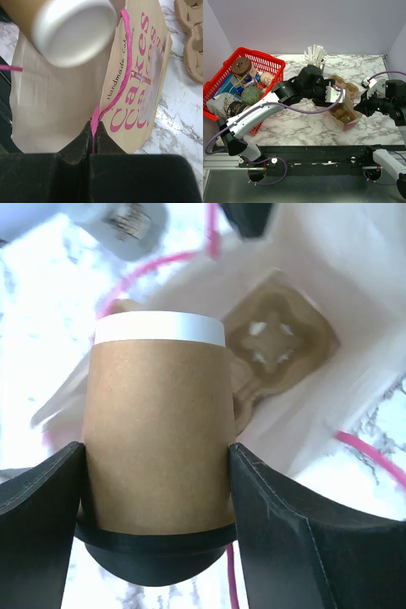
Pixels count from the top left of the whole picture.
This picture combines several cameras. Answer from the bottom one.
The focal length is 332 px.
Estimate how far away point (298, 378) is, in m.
0.398
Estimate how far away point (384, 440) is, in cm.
35.4
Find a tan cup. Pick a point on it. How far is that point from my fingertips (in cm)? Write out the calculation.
Where the fingertips would meet: at (157, 452), depth ≈ 14.9 cm
Tan cup: at (156, 422), depth ≈ 11.9 cm
Ahead = object depth - fingertip depth = 11.9 - 14.9 = -3.0 cm
Right of the fingertips ≈ 0.1 cm
Down from the fingertips ≈ -1.4 cm
Distance = √(ahead² + right² + down²) = √((-3.0)² + 0.1² + (-1.4)²) = 3.3 cm
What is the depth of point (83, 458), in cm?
13.1
